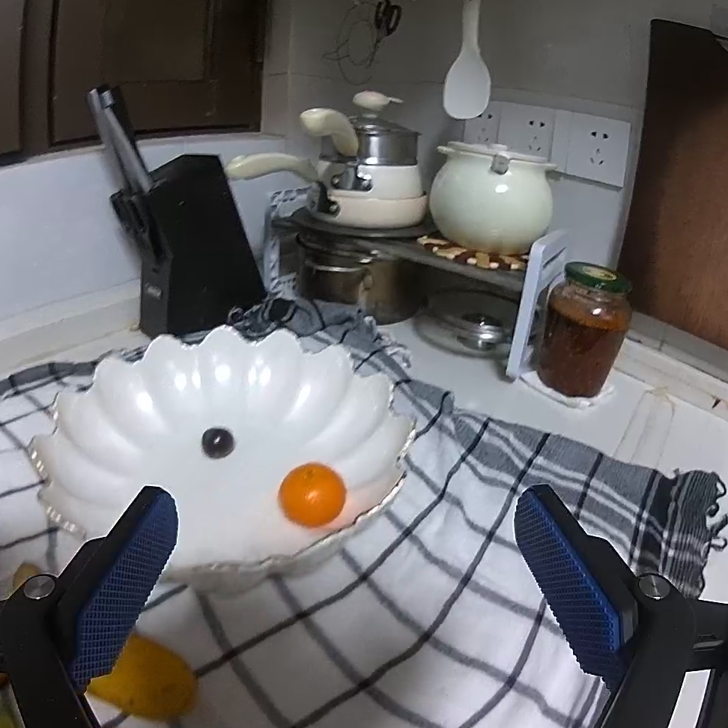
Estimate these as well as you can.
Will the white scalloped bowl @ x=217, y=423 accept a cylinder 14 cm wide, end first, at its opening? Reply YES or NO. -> YES
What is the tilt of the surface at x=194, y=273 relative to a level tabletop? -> roughly 89 deg
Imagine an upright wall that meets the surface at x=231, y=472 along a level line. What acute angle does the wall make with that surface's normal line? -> roughly 3 deg
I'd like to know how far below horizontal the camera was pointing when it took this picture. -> roughly 29 deg
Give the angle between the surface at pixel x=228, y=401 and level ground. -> roughly 37 deg
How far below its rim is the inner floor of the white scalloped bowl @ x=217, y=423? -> roughly 6 cm
